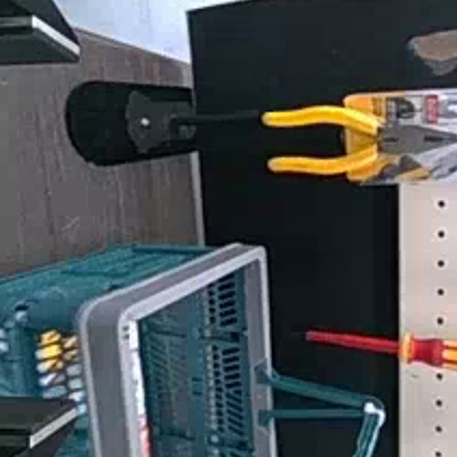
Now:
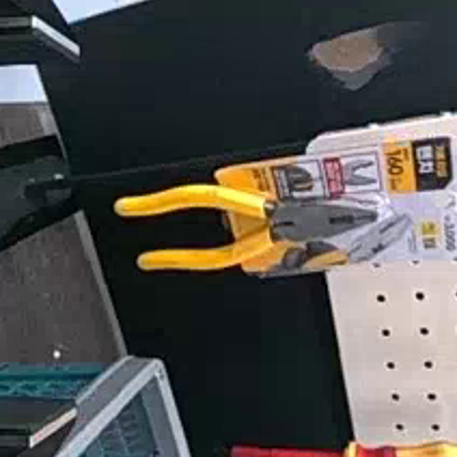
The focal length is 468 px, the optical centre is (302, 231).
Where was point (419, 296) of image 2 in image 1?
out of view
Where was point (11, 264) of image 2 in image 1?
[150, 174]
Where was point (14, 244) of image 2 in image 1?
[155, 158]
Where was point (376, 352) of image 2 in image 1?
[431, 277]
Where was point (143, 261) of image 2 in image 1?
[274, 164]
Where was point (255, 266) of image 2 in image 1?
[357, 175]
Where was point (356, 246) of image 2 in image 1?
[437, 166]
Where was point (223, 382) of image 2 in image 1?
[287, 311]
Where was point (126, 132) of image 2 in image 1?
[250, 91]
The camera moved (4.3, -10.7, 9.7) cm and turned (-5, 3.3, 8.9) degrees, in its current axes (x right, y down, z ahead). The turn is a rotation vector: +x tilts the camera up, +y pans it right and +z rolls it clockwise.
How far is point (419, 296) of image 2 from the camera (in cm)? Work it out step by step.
Same point in image 1: out of view, so can't triangulate
Depth ~ 35.2 cm
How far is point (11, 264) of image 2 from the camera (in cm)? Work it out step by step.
Same point in image 1: (150, 174)
Lens distortion: small
With the camera's turn undone = (150, 174) rotated by (5, -3.3, -8.9) degrees = (107, 158)
Disparity in y = 158 - 264 = -106 px
Pixels from centre = 158 - 231 = -73 px
Depth = (focal length * move down - pixels from centre * move ahead) / disparity = (468 * (-10.7) - (-73) * 9.7) / (-106) = (-5007.6 - (-708.1)) / (-106) = -4299.5 / (-106) = 40.6 cm
